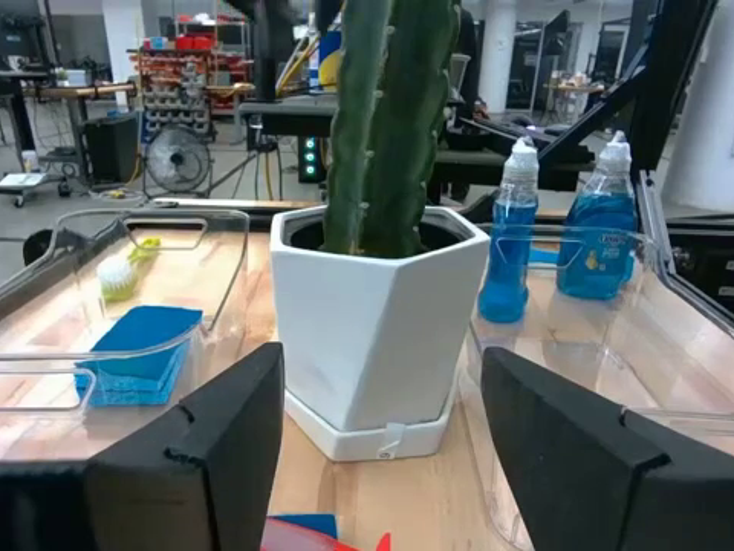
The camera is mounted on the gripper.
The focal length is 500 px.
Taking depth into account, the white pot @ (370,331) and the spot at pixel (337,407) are 7 cm apart.
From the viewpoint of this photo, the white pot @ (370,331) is 28 cm away.
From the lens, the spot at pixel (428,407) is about 33 cm away.
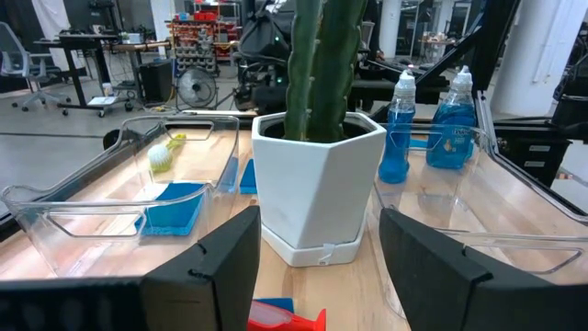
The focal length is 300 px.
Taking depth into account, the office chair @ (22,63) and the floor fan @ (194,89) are 201 cm apart.
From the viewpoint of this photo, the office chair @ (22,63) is 332 cm away.
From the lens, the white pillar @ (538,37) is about 308 cm away.
